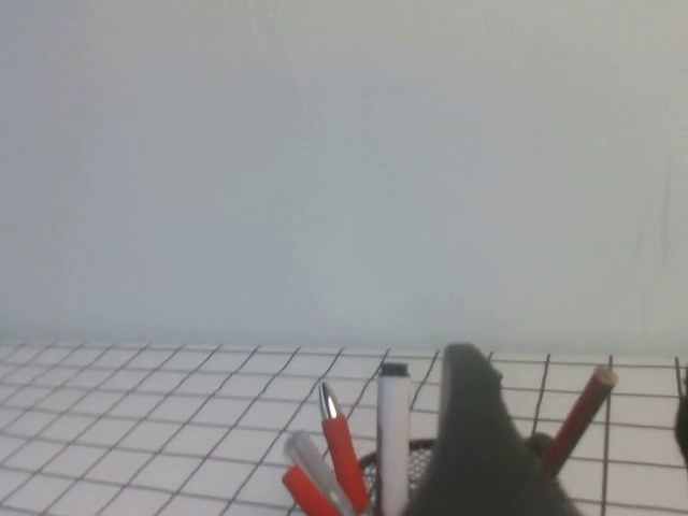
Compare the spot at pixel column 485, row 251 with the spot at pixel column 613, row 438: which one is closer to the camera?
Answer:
the spot at pixel column 613, row 438
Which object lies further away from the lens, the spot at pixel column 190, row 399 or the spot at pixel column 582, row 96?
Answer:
the spot at pixel column 190, row 399
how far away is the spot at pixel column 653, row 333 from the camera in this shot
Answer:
535 millimeters
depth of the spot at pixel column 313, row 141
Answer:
585 millimeters
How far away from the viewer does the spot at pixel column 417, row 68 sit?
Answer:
525 millimeters
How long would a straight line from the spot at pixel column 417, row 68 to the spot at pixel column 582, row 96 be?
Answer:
128 millimeters
